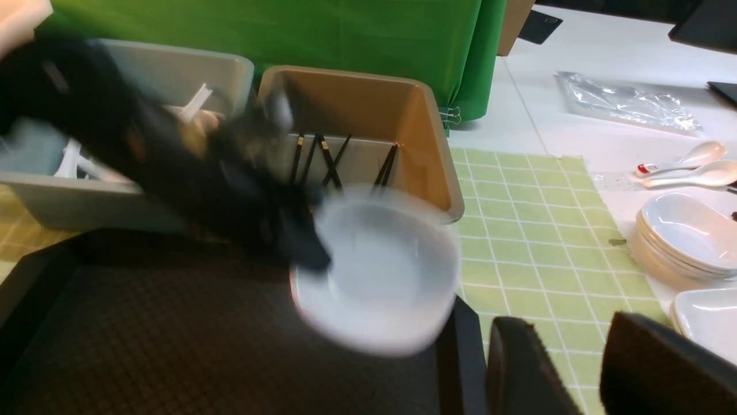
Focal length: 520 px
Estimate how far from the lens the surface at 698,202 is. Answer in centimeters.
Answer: 68.1 centimeters
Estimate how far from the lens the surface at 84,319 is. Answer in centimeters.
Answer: 48.5 centimeters
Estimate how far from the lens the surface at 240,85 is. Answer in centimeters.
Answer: 68.3 centimeters
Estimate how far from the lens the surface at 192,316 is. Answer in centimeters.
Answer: 50.1 centimeters
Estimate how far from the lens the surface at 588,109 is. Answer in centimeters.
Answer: 98.2 centimeters
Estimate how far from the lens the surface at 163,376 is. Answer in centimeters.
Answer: 45.0 centimeters
